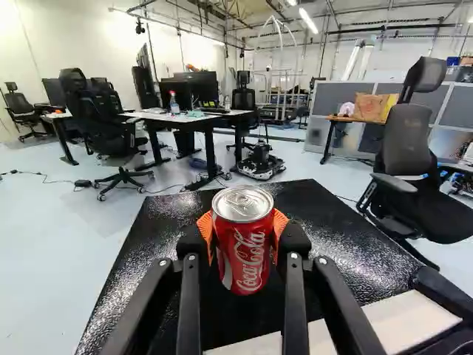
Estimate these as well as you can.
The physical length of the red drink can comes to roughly 11.2 cm.
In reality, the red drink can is 4.6 cm wide.
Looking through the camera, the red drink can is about 15.2 cm away.
